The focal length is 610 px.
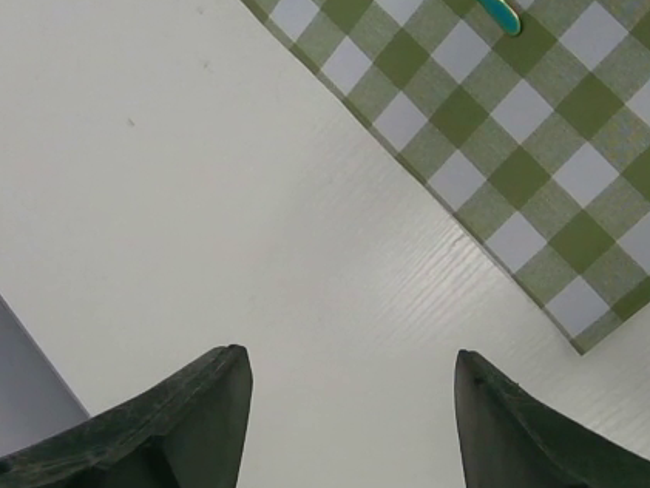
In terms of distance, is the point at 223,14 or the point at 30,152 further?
the point at 30,152

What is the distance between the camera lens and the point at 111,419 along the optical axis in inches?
3.76

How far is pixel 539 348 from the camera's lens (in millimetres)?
324

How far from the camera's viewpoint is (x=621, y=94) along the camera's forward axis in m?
0.301

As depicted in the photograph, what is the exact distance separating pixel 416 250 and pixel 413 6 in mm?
137

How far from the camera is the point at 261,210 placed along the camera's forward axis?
1.304ft

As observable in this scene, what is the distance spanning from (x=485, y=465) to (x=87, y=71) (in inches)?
17.14

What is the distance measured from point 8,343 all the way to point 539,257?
453mm

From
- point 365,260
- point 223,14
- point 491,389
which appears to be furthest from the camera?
point 223,14

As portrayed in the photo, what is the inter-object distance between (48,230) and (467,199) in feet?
1.069

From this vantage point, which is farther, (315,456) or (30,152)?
(30,152)

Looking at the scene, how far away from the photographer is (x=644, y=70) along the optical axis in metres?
0.296

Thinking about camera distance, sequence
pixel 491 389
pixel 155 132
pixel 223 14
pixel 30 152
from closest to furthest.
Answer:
1. pixel 491 389
2. pixel 223 14
3. pixel 155 132
4. pixel 30 152

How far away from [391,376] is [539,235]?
4.80 inches

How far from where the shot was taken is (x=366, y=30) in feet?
1.178

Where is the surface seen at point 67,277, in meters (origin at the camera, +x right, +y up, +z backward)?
(-0.197, -0.026, -0.477)

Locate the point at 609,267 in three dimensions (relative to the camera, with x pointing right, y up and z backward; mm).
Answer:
(149, -12, -307)

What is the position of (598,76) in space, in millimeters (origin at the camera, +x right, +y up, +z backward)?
(140, 86, -306)

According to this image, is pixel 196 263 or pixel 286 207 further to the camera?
pixel 196 263

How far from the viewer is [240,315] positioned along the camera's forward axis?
1.343 ft

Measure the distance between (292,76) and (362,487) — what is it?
0.262 m

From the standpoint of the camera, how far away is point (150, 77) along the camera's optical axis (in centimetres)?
42.9

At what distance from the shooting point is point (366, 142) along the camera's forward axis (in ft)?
1.191
